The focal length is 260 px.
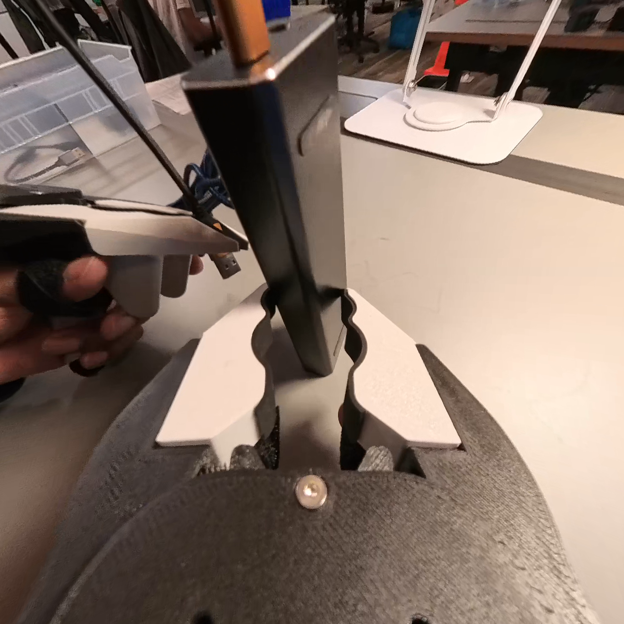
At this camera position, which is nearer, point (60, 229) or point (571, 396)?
point (60, 229)

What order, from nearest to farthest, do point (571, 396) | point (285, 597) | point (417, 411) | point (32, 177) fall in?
point (285, 597), point (417, 411), point (571, 396), point (32, 177)

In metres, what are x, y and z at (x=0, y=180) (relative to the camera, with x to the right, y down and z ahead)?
(-0.454, -0.191, 0.382)

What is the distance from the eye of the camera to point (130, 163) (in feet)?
1.359

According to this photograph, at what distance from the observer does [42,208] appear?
0.423ft

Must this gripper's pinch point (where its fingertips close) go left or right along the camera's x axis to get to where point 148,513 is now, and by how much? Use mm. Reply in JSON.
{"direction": "left", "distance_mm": 28}

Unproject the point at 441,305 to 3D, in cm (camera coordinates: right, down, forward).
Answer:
(10.3, -0.5, 20.9)

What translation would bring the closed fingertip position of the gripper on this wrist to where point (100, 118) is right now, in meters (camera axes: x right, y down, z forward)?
(-0.339, -0.298, 0.267)

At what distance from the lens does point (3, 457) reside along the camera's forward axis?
182mm

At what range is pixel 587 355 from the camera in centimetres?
17.5

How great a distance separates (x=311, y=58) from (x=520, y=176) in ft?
1.075

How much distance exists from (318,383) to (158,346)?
0.139 metres

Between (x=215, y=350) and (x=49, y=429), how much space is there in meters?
0.200

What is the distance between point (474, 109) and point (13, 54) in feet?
11.970

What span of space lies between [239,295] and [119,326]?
9.7cm

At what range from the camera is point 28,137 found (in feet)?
1.239

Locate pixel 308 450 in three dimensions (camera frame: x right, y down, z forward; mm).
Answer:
(-2, 86, 163)

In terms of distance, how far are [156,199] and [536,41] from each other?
48.3 cm

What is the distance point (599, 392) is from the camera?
162 mm

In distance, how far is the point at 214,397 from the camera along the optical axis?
0.073 meters

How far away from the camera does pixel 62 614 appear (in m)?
0.037

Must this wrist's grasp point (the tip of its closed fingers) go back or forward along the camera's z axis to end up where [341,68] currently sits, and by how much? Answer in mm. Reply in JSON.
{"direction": "forward", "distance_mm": 2955}

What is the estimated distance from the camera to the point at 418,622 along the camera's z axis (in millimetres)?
39

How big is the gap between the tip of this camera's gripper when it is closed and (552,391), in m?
0.166

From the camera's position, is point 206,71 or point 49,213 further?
point 49,213

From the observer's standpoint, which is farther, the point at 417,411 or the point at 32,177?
the point at 32,177

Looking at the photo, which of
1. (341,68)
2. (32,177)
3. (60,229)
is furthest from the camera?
(341,68)
